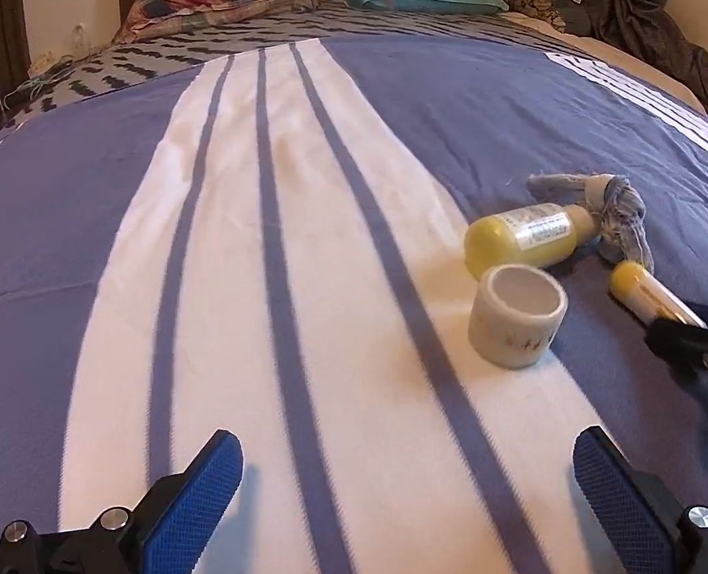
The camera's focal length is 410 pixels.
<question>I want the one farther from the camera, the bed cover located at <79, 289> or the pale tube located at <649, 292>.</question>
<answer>the bed cover</answer>
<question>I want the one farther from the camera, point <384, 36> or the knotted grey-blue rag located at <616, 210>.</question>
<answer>point <384, 36></answer>
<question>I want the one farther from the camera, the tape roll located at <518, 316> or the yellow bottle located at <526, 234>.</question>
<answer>the yellow bottle</answer>
